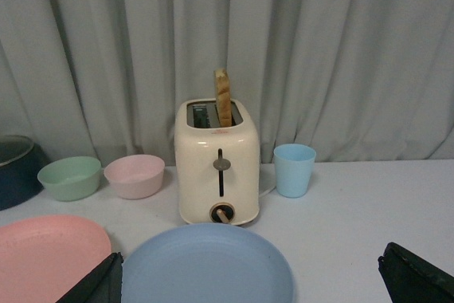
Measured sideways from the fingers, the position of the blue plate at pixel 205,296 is 1.9 cm left.
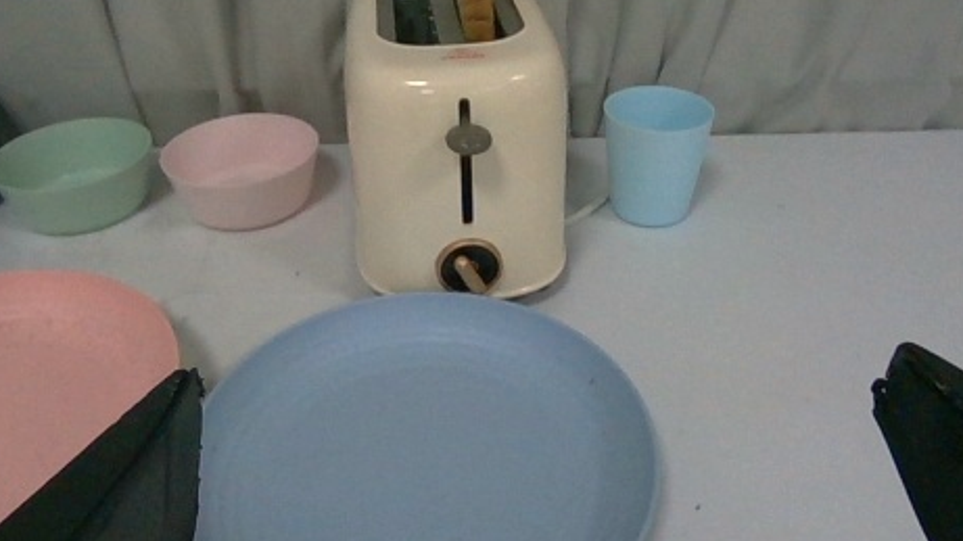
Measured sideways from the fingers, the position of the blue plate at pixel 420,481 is 1.8 cm left.
